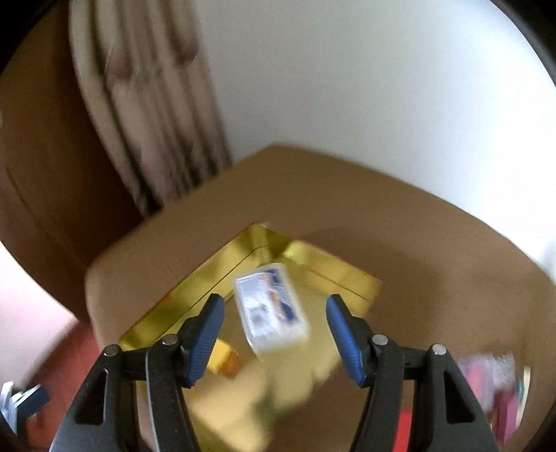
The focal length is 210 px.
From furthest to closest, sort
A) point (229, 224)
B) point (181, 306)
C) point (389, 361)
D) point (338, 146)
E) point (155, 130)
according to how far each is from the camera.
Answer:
1. point (155, 130)
2. point (338, 146)
3. point (229, 224)
4. point (181, 306)
5. point (389, 361)

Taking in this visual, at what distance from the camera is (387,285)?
24.9 cm

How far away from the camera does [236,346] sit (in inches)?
8.81

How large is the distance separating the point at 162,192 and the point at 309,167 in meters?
0.598

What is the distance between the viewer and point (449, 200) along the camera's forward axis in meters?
0.347

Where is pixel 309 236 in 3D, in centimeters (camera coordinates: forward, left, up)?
(32.4, -4.3, 0.8)

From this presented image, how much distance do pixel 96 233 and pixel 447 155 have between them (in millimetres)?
976

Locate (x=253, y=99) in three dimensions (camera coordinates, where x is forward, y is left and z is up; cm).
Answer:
(52.5, 7.9, 41.3)

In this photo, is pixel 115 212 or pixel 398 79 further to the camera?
pixel 115 212

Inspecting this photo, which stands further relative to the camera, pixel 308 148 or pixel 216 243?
pixel 308 148

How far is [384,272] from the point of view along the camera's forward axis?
262 mm

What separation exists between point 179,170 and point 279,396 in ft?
2.597

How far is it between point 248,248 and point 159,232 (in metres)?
0.229

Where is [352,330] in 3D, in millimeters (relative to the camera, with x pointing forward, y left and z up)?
(83, -30, -37)

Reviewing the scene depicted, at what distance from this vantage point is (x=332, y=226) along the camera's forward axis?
333mm

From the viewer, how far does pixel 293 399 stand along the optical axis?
176mm

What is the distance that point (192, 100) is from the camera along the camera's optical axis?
598 millimetres

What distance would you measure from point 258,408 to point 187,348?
0.546 feet

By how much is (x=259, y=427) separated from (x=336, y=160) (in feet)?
1.701

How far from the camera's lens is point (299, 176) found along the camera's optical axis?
442 mm

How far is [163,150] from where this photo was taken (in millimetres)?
620

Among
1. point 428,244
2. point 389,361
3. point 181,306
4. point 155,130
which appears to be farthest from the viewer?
point 155,130

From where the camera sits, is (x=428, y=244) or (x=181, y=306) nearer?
(x=181, y=306)
